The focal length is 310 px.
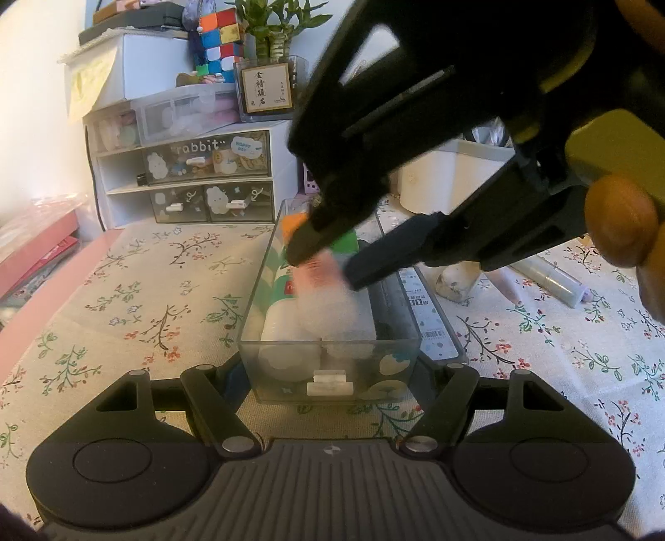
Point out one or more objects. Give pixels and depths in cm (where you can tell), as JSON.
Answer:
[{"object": "clear plastic organizer tray", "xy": [328, 354]}, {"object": "white glue stick", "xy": [283, 329]}, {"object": "floral tablecloth", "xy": [137, 304], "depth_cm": 19.6}, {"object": "pale pink barrel", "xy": [320, 274], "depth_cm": 14.2}]

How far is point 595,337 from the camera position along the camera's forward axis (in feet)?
0.53

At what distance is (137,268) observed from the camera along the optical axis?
0.775ft

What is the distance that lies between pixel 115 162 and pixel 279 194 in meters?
0.21

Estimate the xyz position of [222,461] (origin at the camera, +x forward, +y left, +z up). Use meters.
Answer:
(0.055, 0.023, -0.038)

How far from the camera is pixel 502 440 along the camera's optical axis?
56 millimetres

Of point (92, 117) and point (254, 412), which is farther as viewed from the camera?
point (92, 117)

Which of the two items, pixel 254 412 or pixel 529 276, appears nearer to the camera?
pixel 254 412

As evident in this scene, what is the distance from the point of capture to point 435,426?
65 millimetres

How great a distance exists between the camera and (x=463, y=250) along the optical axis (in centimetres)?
11.5

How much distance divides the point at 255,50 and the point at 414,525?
409 mm

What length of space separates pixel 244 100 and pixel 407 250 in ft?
0.97

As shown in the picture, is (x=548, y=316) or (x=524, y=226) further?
(x=548, y=316)

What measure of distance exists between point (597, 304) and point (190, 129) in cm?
40.1

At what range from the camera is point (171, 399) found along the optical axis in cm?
8.1

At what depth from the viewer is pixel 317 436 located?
0.408ft

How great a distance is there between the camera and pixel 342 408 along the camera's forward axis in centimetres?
13.7

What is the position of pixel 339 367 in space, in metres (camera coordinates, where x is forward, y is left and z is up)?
(0.112, -0.003, -0.032)
